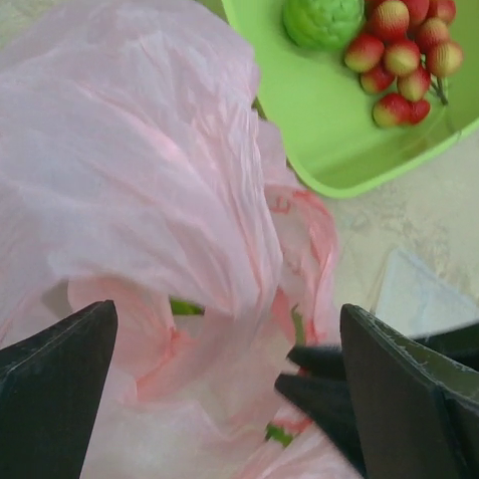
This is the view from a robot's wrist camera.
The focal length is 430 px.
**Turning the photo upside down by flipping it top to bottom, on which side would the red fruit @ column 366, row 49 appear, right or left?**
right

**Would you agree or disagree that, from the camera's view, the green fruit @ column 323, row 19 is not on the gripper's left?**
agree

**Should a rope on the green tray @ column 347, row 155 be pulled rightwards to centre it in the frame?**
no

